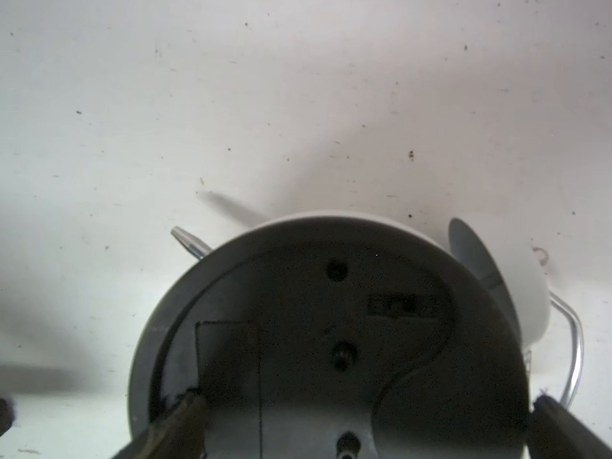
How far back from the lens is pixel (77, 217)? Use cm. about 15.0 centimeters
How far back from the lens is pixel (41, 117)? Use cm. about 14.3 centimeters
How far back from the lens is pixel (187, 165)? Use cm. about 14.0 centimeters
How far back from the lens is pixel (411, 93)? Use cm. about 12.3 centimeters
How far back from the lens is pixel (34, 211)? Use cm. about 15.2 centimeters
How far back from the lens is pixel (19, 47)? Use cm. about 13.9 centimeters
